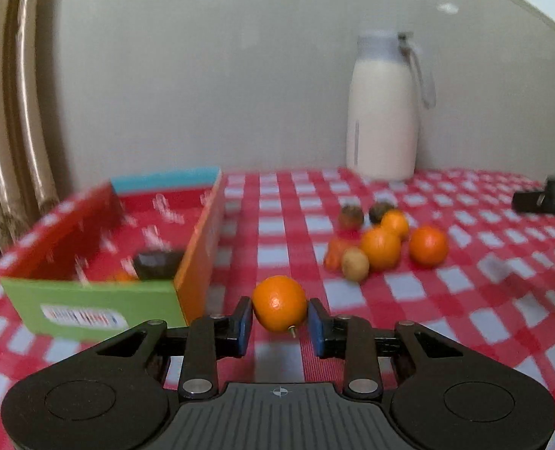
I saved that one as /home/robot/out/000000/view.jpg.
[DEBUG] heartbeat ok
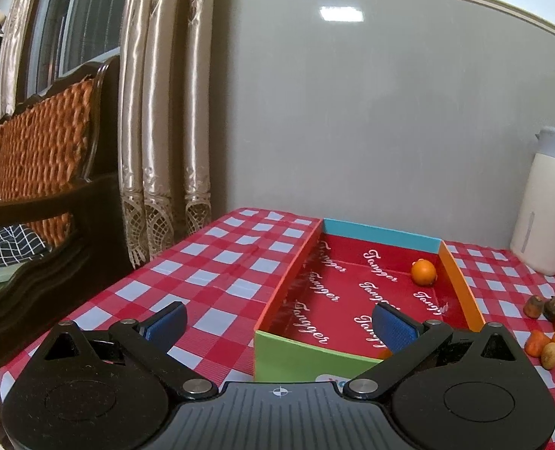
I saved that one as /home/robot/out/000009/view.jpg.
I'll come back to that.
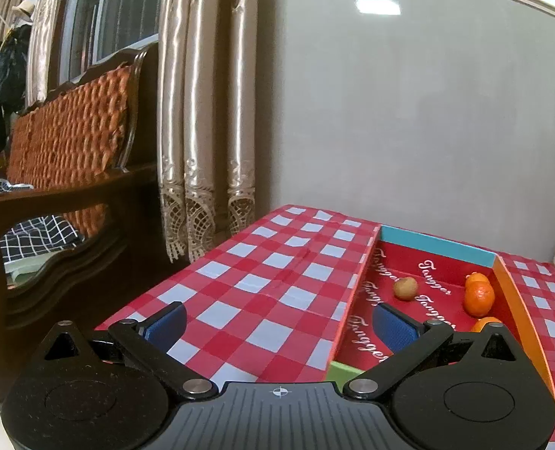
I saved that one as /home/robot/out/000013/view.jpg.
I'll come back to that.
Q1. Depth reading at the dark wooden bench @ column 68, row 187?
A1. 43.1 centimetres.

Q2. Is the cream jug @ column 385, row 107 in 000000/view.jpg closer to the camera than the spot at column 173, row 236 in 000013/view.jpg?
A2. Yes.

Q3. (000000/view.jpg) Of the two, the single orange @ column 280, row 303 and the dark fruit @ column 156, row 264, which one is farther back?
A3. The dark fruit.

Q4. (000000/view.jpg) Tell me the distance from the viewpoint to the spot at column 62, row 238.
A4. 23.4 centimetres.

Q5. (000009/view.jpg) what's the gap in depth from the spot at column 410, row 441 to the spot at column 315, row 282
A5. 28.5 centimetres.

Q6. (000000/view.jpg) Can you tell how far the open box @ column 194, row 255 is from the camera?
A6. 18.0 centimetres.

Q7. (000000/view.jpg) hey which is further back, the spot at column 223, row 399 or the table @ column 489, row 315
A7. The table @ column 489, row 315.

